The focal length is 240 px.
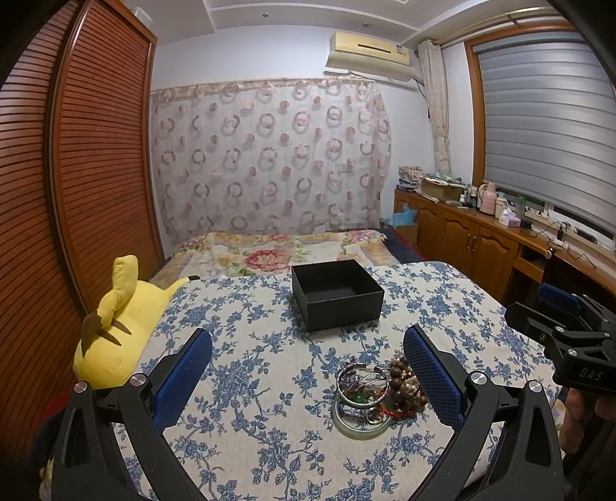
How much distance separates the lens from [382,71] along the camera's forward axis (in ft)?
5.521

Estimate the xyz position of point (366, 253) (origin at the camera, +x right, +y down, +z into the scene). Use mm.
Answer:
(342, -54, 1341)

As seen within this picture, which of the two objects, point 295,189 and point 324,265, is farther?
point 295,189

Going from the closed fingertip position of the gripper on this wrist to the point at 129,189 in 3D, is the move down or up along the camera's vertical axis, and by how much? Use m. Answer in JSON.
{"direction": "up", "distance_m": 0.384}

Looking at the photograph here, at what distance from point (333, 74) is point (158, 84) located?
172.5 centimetres

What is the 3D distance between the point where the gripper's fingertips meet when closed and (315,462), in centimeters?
16.7

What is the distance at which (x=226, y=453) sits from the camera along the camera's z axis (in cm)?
17.4

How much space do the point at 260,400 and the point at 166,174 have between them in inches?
89.72

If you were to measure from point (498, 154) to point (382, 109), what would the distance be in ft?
3.917

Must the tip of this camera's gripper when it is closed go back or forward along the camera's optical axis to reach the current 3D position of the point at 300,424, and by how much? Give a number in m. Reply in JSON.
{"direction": "forward", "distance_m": 0.085}

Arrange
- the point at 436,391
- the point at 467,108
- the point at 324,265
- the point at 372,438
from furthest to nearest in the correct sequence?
the point at 467,108
the point at 324,265
the point at 372,438
the point at 436,391

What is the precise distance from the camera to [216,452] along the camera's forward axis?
0.172 meters

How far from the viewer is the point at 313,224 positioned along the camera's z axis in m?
2.321

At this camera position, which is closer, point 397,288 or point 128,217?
point 397,288

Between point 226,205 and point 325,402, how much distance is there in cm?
212.7

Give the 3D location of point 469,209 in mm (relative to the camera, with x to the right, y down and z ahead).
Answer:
(1259, -408, 1497)

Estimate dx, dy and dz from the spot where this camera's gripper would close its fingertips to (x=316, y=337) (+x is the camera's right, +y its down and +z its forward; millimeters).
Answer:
(14, 80, 217)

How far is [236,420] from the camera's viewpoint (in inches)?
8.42

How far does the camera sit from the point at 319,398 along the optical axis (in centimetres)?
24.7

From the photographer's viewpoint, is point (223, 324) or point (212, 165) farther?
point (212, 165)

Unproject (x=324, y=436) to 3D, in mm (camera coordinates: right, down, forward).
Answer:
(18, 184, 200)

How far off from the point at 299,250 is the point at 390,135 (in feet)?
5.333

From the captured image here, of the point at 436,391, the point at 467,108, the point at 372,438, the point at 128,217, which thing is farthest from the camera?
the point at 467,108

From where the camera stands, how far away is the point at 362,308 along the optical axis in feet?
1.184

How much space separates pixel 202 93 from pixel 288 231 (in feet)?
5.342

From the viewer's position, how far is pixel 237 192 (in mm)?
2065

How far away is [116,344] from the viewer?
39.9cm
